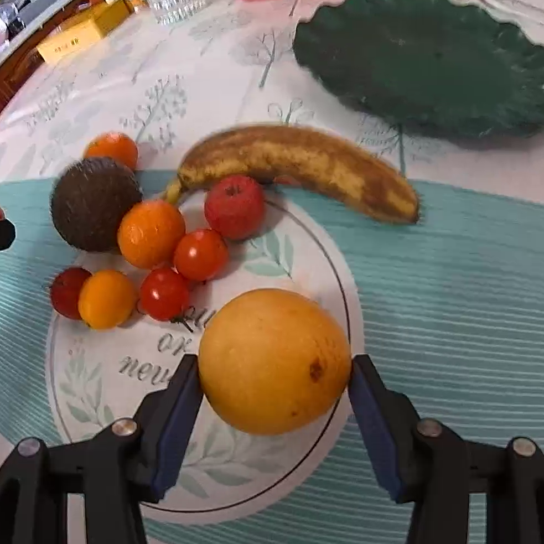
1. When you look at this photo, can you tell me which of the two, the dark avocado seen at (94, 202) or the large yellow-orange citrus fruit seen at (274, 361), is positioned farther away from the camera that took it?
dark avocado
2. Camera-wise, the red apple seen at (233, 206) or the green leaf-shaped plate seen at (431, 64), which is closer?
red apple
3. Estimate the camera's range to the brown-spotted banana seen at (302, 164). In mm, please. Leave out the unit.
171
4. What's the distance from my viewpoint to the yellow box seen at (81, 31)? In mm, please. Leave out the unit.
407
